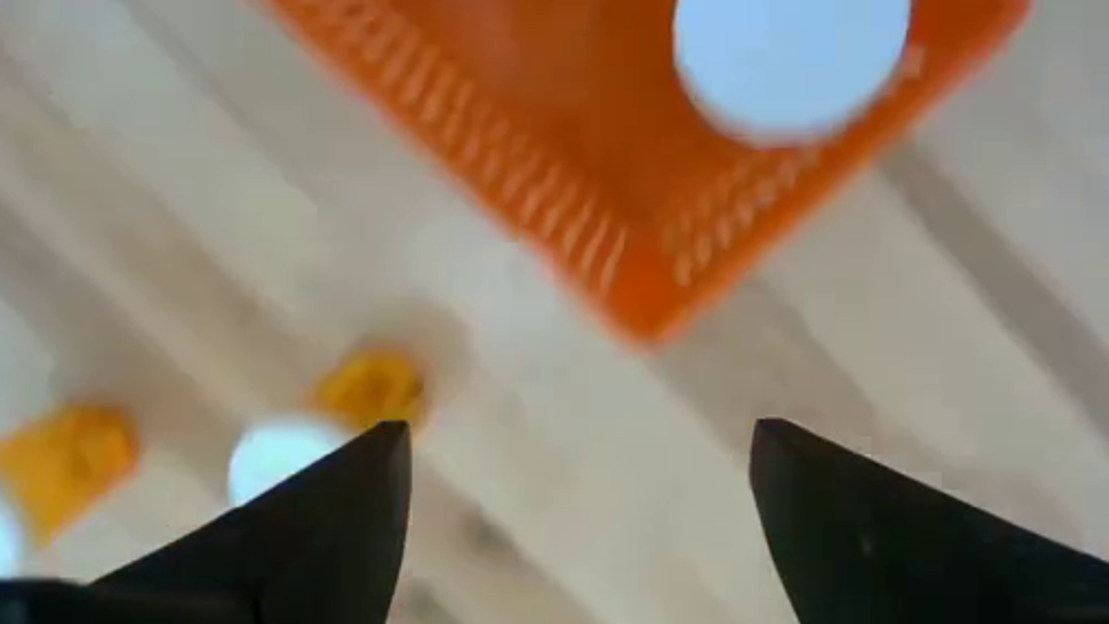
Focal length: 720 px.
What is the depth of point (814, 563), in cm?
8.7
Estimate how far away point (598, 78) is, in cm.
21.2
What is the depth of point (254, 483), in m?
0.20
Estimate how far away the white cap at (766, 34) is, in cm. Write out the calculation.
Physical size ≈ 4.4 cm
Edge pixels: (675, 34), (907, 34)
Size in the image = 907 - 675 = 232 px
Distance from the camera = focal length × physical size / size in the image = 720 × 4.4 / 232 = 13.7 cm
